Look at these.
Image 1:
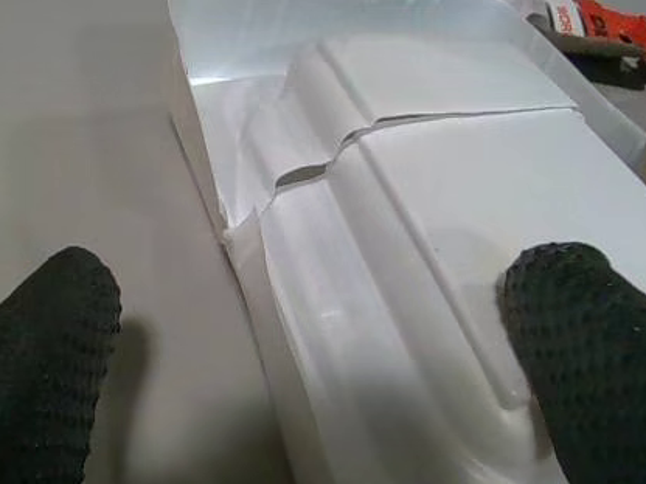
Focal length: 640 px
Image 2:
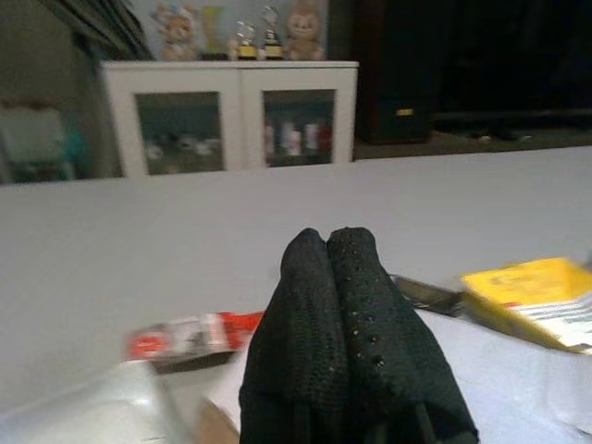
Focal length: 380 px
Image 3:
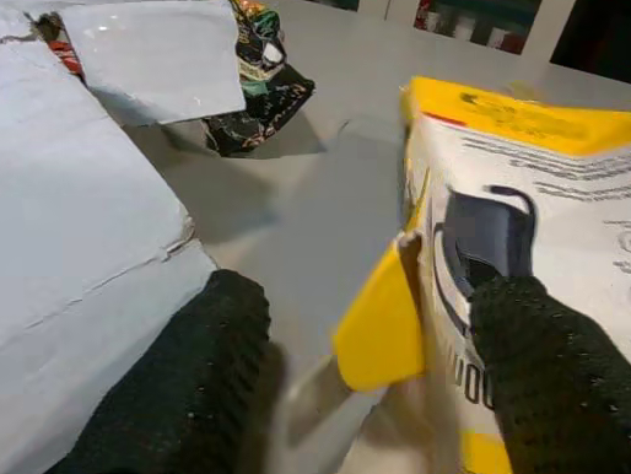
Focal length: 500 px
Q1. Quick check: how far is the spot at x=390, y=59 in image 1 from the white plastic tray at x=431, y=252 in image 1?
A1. 5.4 centimeters

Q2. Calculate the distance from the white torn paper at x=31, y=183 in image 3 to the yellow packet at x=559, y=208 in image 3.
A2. 14.0 centimeters

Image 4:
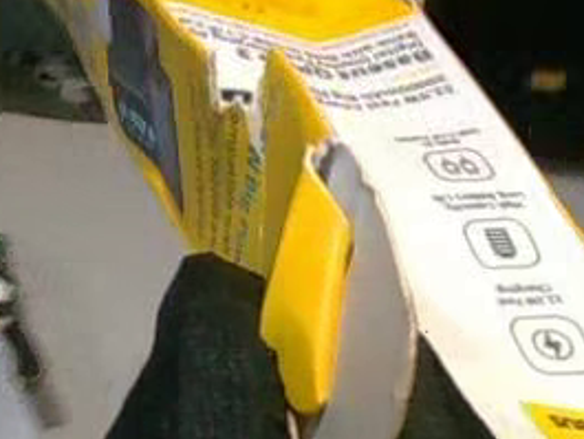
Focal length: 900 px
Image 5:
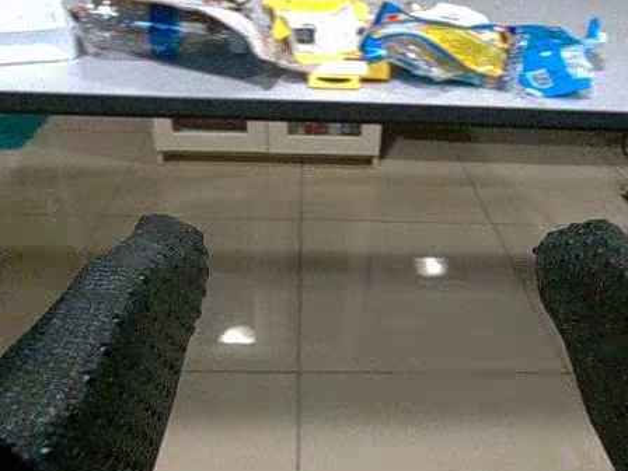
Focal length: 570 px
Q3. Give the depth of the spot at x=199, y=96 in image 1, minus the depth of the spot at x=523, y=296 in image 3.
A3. 6.8 centimeters

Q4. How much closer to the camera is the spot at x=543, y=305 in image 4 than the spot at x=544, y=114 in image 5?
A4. 33.1 centimeters

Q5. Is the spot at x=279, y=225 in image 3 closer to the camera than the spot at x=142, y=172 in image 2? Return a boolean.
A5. True

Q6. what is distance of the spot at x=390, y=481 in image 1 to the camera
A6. 9.5 centimeters

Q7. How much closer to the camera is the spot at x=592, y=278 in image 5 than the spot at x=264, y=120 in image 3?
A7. 11.3 centimeters

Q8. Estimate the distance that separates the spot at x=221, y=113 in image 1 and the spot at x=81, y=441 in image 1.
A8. 9.2 centimeters

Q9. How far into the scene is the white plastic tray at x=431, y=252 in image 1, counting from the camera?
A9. 11.0 centimeters

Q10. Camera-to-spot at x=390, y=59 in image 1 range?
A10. 14.3 centimeters

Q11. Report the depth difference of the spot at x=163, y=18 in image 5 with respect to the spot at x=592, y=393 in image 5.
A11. 41.7 centimeters

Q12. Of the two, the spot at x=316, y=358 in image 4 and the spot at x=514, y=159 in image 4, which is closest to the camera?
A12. The spot at x=316, y=358 in image 4

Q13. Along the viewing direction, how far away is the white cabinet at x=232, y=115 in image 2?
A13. 104.5 centimeters

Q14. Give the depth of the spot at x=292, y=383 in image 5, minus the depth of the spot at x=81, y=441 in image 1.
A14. 98.9 centimeters

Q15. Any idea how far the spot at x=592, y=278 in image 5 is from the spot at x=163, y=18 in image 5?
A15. 49.9 centimeters

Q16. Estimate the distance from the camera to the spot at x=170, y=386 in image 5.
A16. 8.7 centimeters

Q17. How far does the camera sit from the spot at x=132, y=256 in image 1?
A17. 14.4 centimeters

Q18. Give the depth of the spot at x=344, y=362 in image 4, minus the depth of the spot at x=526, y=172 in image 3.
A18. -9.8 centimeters

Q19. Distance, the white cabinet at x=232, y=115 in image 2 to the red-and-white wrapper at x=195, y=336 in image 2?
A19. 86.9 centimeters

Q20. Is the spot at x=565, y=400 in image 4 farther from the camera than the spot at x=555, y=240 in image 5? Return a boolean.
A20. True

